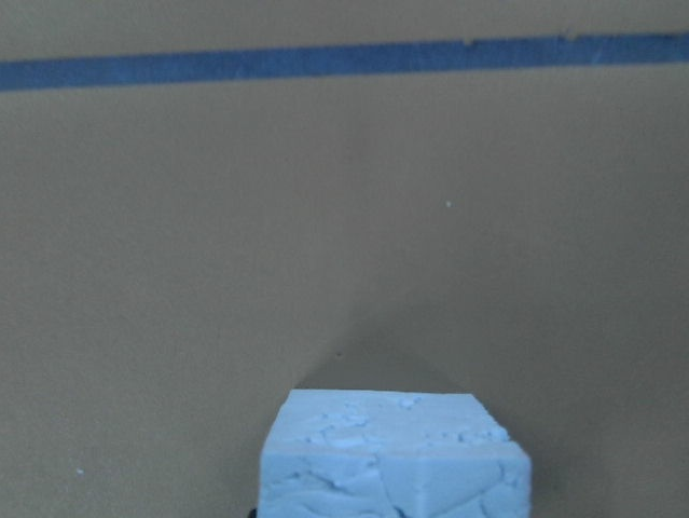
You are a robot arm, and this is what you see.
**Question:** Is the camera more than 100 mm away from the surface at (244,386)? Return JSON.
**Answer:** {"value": true}

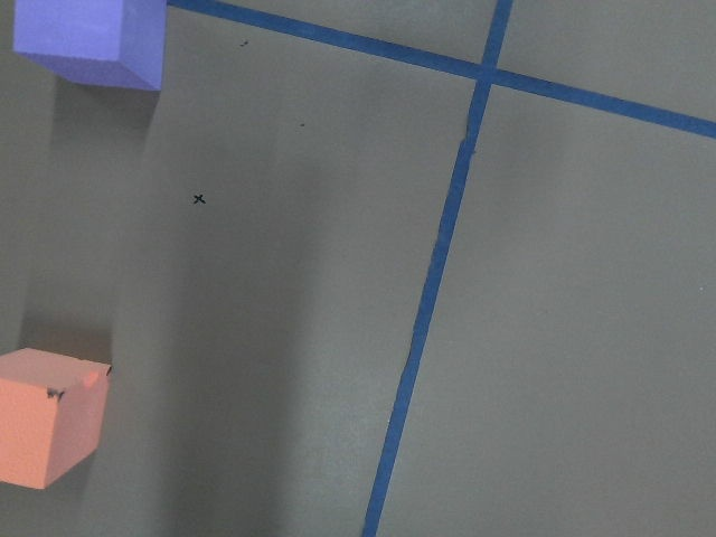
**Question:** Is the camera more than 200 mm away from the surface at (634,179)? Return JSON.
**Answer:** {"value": true}

